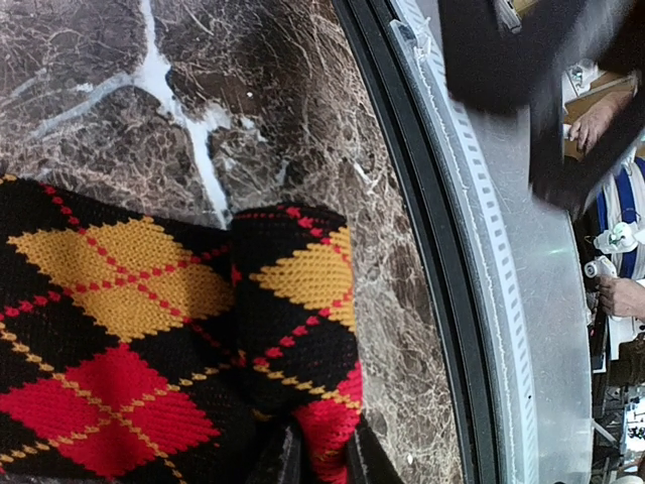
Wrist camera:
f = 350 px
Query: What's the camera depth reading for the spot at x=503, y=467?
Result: 18.8 cm.
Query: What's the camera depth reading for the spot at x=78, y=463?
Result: 5.5 cm.
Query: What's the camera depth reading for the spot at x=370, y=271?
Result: 14.0 cm.
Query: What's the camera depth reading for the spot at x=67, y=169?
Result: 7.5 cm.
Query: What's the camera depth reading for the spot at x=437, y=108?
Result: 21.3 cm.
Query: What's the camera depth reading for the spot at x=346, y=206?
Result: 13.9 cm.
